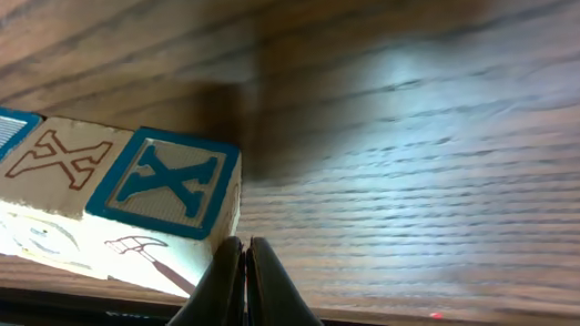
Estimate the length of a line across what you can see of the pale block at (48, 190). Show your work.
Real size: about 4.3 cm
Edges: (36, 261), (61, 119)
Apparent size = sqrt((61 - 36)^2 + (261 - 119)^2) = 144 px
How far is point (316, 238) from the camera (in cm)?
11.5
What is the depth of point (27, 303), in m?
0.22
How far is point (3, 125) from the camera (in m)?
0.10
